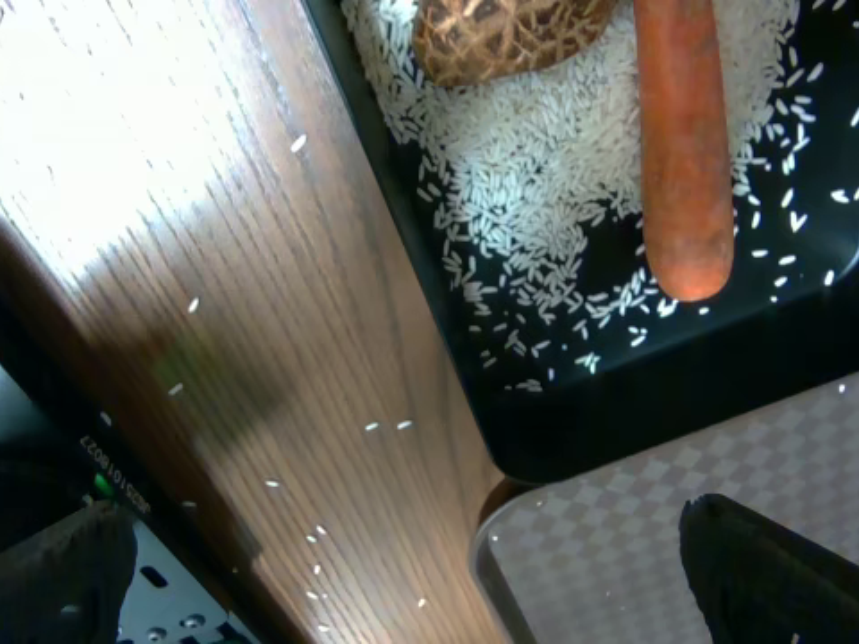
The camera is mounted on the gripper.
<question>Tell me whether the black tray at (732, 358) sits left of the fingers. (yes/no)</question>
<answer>no</answer>
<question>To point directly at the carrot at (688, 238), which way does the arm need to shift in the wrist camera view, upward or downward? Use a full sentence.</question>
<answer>In image space, the end effector points at the carrot after moving up.</answer>
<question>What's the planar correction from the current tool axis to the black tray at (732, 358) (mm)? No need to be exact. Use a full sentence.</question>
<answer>Move the gripper 137 millimetres to the right and 49 millimetres down.</answer>
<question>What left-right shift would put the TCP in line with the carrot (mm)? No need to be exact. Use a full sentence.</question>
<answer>Laterally, the carrot lies away from the gripper tips by 94 millimetres to the right.</answer>
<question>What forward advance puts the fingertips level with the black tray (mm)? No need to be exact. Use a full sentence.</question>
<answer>The forward offset of the black tray from the gripper's fingertips along the approach axis is 142 millimetres.</answer>
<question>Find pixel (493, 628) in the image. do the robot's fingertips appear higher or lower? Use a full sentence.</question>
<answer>The robot's fingertips are higher in the image.</answer>
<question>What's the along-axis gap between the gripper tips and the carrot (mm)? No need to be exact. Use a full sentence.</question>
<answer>The along-axis distance from the fingertips to the carrot works out to 115 millimetres.</answer>
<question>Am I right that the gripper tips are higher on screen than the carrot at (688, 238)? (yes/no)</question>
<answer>No.</answer>
